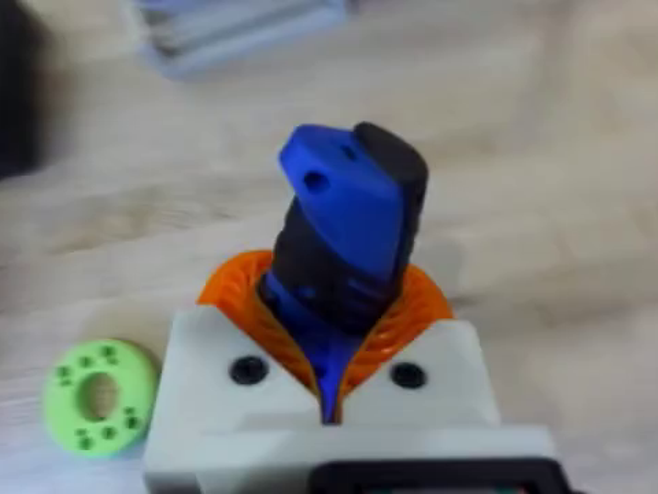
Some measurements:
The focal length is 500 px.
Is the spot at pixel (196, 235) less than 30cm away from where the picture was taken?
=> Nope.
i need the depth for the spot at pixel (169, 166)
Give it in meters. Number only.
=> 0.453
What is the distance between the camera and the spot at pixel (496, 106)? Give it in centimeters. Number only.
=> 44.4
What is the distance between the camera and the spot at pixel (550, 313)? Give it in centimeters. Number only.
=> 40.2
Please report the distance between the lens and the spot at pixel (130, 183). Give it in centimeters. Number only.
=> 45.2
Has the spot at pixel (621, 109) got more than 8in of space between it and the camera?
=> Yep.
